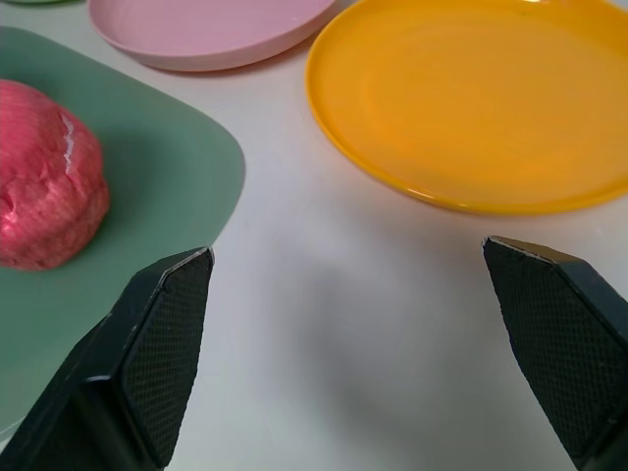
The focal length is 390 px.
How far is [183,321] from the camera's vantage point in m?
0.077

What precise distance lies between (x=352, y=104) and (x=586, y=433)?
196 mm

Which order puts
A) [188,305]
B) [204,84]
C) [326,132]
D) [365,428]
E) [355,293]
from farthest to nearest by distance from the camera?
[204,84]
[326,132]
[355,293]
[365,428]
[188,305]

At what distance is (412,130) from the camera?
0.213 m

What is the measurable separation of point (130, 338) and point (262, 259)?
12.1cm

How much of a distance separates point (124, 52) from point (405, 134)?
0.667 ft

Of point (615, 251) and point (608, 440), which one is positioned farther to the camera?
point (615, 251)

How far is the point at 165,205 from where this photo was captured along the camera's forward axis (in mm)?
204

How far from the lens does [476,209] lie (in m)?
0.179

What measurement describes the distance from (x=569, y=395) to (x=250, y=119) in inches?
8.31

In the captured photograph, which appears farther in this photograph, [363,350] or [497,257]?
[363,350]

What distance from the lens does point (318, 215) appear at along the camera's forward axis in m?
0.193

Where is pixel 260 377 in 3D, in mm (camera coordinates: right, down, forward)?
(-19, 56, 152)

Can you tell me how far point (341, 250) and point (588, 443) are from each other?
12.4 centimetres

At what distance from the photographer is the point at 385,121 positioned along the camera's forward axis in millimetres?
218

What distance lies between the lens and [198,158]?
22.2 cm

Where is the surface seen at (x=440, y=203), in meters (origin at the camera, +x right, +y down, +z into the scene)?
(0.062, -0.015, 0.183)

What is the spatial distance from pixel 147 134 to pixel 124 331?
7.99 inches

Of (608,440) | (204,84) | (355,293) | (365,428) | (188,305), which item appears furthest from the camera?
(204,84)

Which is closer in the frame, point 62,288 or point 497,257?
point 497,257

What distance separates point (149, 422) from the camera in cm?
6.3

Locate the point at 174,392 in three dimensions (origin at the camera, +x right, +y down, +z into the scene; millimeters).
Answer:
(-25, 29, 72)

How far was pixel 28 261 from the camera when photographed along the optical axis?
165 millimetres
